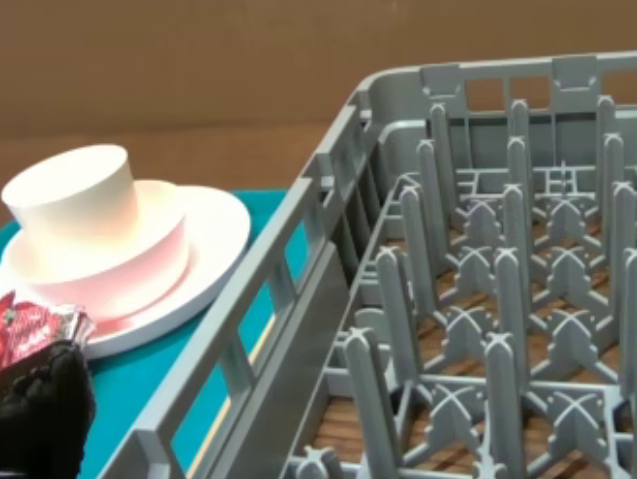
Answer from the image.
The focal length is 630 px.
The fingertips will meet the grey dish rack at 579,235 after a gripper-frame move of 11.9 cm right, 14.3 cm down and 26.4 cm forward.
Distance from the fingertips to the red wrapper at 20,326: 31.1 cm.
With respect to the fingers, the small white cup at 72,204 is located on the left.
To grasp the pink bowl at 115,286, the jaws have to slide left.
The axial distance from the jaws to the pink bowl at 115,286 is 23.7 cm.
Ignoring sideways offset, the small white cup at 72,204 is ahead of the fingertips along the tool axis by 25.5 cm.
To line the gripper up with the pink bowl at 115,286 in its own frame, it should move 16.7 cm left and 16.3 cm down.
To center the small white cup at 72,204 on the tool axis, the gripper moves 19.1 cm left and 11.7 cm down.
